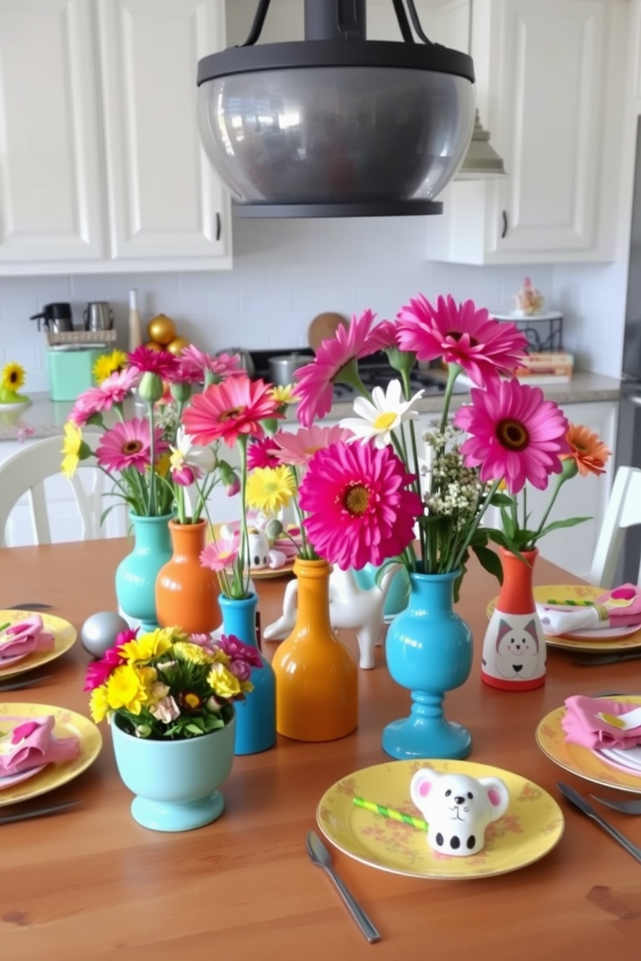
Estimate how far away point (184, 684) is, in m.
1.085
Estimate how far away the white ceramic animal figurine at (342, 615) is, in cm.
144.8
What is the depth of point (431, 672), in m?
1.230
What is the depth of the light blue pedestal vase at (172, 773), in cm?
108.7
